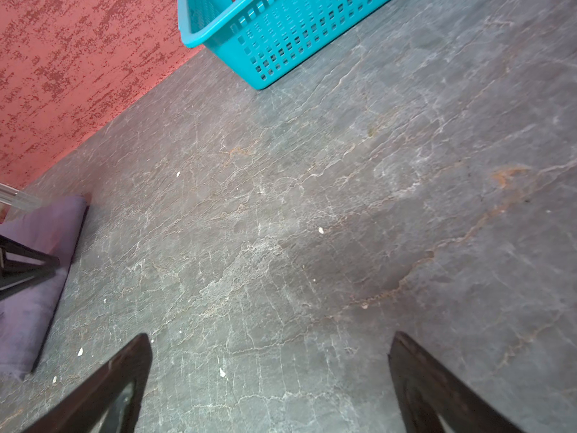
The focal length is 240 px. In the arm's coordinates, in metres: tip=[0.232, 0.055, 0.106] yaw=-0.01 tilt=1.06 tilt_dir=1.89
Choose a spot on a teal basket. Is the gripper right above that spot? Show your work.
Teal basket: at (262, 35)
Where the gripper would land: (333, 352)
Error right in the picture ≈ -0.020 m
Error up in the picture ≈ 0.280 m
Picture right, in the arm's axes = (cos(yaw), sin(yaw)) = (cos(-0.01), sin(-0.01)) = (1.000, -0.010)
Picture up, in the arm's axes = (-sin(yaw), cos(yaw)) = (0.010, 1.000)
Move = error right * picture right + error up * picture up = -0.020 * (1.000, -0.010) + 0.280 * (0.010, 1.000) = (-0.017, 0.280) m
New position = tip + move = (0.232, 0.055) + (-0.017, 0.280) = (0.215, 0.335) m
Length of the move = sqrt((-0.017)^2 + 0.280^2) = 0.281 m
Lined up (within 0.02 m)? 0.281 >= 0.02, so no
